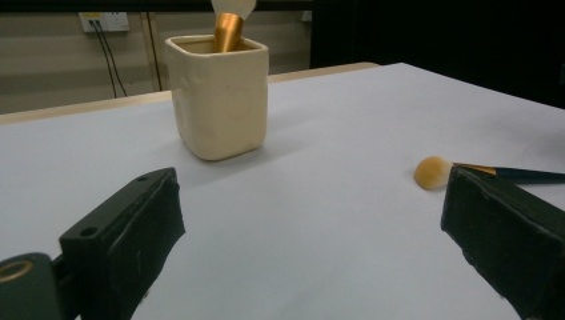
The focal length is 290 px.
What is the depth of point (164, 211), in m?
0.081
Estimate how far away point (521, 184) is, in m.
0.298
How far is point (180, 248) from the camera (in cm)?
20.7
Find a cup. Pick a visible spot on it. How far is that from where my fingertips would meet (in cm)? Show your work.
Where the fingertips would meet: pixel (307, 179), depth ≈ 11.4 cm
Cup: pixel (219, 96), depth ≈ 25.9 cm
Ahead = object depth - fingertip depth = 25.9 - 11.4 = 14.5 cm
Right of the fingertips ≈ -6.7 cm
Down from the fingertips ≈ -6.4 cm
Distance = sqrt(ahead^2 + right^2 + down^2) = sqrt(14.5^2 + (-6.7)^2 + (-6.4)^2) = 17.2 cm
